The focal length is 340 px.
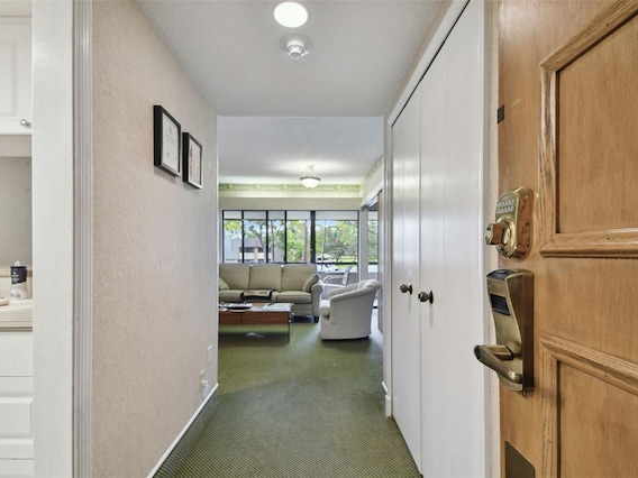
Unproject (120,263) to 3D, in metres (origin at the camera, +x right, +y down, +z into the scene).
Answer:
(-0.80, 0.10, 1.36)

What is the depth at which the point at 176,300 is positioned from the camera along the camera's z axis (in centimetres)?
194

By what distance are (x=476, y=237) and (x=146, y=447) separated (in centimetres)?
170

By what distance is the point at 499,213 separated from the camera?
58 centimetres

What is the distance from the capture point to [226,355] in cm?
371

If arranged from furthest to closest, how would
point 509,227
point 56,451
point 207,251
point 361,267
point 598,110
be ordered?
point 361,267, point 207,251, point 56,451, point 509,227, point 598,110

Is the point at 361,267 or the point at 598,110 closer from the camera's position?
the point at 598,110

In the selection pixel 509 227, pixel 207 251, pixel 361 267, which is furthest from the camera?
pixel 361 267

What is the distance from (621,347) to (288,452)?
2001 millimetres

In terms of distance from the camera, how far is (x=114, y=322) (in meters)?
1.32

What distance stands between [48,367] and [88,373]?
0.11 meters

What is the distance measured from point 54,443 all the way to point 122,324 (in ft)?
1.40

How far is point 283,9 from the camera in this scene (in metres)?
1.48

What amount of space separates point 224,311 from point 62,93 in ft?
11.9

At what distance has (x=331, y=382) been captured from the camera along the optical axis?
9.78 ft

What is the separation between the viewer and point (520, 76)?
556mm

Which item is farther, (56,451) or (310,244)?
(310,244)

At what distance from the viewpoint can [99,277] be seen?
1226mm

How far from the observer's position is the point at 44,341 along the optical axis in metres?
1.10

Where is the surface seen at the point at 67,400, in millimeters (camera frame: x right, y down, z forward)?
(-815, 523, 1097)

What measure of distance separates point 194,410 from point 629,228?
2468 millimetres

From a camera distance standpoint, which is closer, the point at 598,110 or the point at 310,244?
the point at 598,110

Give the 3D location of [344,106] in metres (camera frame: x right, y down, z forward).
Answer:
(0.19, -0.99, 2.55)
